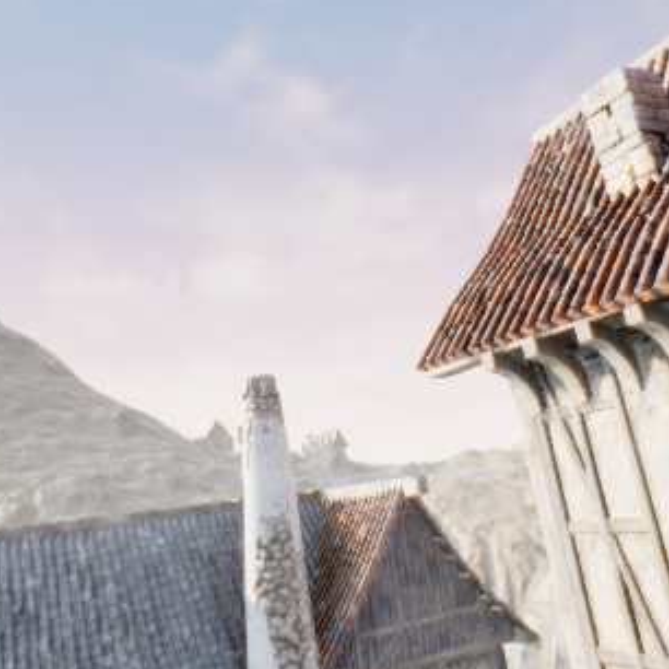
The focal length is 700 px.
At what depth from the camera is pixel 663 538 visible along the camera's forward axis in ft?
18.0

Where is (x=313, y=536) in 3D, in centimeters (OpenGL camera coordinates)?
(-44, -400, -1572)

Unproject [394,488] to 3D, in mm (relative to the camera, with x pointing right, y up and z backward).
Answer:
(1144, -2762, -14263)

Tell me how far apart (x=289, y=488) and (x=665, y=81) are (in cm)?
889

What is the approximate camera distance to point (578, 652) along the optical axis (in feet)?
20.9

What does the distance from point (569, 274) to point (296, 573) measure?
8.27 meters

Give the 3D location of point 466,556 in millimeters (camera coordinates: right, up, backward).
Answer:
(9330, -14910, -53830)

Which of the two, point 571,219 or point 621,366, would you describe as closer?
point 621,366

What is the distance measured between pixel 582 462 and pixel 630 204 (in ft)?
7.22

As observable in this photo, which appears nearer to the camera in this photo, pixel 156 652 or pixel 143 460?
pixel 156 652

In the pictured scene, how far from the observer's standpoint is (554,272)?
6.11 meters

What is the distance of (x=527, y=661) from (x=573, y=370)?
130 feet

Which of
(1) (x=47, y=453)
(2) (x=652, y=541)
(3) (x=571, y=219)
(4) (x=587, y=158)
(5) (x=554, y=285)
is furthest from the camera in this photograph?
(1) (x=47, y=453)

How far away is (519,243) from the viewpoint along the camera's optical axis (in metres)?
7.43

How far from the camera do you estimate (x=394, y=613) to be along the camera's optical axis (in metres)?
13.7

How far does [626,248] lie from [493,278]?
195 cm

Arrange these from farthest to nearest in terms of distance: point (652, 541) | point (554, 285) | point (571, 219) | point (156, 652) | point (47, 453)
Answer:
point (47, 453), point (156, 652), point (571, 219), point (554, 285), point (652, 541)

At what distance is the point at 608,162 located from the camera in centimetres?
634

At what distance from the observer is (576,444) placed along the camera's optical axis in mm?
6160

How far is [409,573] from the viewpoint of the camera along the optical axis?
46.2ft

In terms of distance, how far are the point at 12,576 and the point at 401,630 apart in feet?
22.3

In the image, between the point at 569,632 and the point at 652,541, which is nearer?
the point at 652,541

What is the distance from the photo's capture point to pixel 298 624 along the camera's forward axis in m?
12.3
